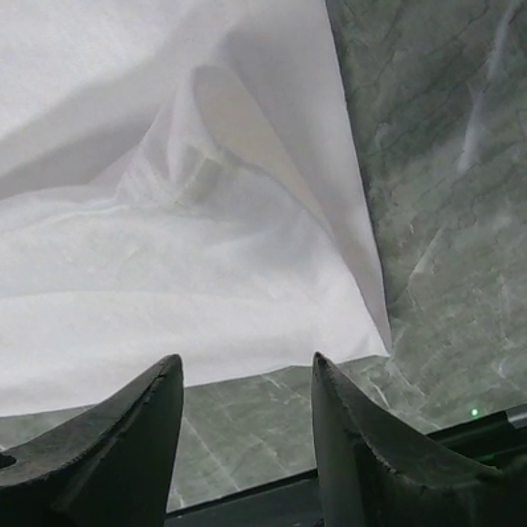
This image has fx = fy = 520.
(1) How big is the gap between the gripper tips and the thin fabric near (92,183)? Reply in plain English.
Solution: About 3.1 in from the thin fabric near (92,183).
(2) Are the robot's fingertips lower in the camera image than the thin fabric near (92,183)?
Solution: Yes.
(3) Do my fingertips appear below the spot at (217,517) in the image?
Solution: No.
